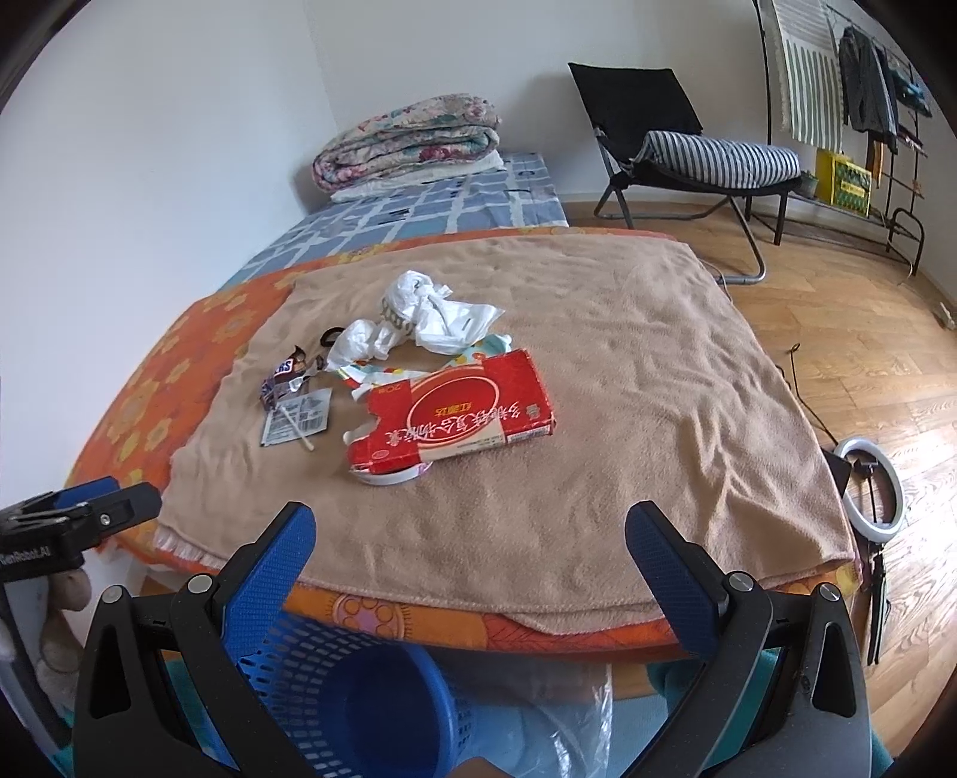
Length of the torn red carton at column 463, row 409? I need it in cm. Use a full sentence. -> The longest visible dimension of the torn red carton at column 463, row 409 is 13.1 cm.
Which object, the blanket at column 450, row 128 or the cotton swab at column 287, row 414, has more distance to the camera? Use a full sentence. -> Out of the blanket at column 450, row 128 and the cotton swab at column 287, row 414, the one further from the camera is the blanket.
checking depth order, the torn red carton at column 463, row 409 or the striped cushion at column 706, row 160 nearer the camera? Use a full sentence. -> Between the torn red carton at column 463, row 409 and the striped cushion at column 706, row 160, the one that comes first in depth is the torn red carton.
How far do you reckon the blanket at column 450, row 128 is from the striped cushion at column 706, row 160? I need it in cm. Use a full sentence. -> distance from the blanket at column 450, row 128 to the striped cushion at column 706, row 160 is roughly 86.4 cm
